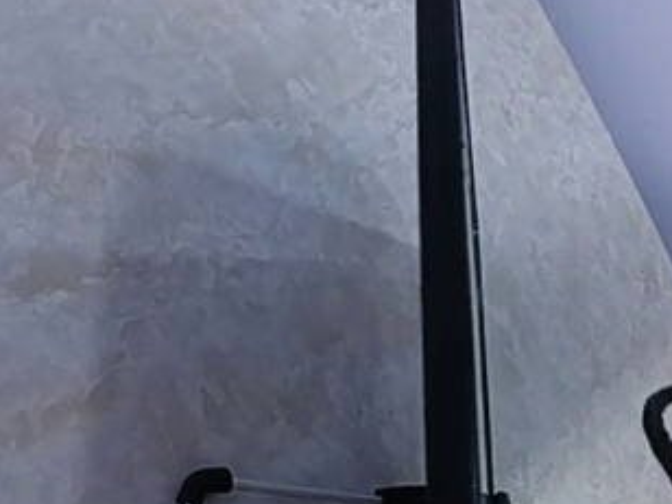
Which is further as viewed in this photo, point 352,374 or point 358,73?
point 358,73

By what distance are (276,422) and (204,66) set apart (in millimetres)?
192

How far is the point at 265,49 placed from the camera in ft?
1.459

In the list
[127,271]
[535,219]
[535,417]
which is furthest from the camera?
[535,219]

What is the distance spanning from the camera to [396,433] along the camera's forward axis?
0.388 metres

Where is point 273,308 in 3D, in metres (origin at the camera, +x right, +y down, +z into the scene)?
(-0.030, 0.027, 0.372)

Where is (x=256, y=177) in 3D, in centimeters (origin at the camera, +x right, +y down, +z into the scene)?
(-4.2, -3.8, 40.0)

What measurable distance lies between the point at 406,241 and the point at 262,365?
14.0 centimetres

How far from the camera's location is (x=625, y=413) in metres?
0.538

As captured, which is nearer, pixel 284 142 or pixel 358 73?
pixel 284 142

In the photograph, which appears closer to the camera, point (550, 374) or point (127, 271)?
point (127, 271)

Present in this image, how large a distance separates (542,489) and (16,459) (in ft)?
1.019

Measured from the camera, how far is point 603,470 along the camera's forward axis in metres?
0.490

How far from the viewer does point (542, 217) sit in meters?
0.571

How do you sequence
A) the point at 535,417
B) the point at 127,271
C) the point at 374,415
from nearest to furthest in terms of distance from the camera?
the point at 127,271, the point at 374,415, the point at 535,417

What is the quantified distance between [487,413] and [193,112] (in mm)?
235

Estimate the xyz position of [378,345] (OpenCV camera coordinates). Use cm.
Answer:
(2.2, 5.0, 40.7)

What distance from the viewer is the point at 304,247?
400 mm

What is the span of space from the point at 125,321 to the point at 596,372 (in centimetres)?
35.8

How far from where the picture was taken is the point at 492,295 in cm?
48.8

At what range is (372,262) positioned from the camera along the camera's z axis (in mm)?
429

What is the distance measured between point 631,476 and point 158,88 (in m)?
0.411

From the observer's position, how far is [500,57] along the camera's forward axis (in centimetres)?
63.2
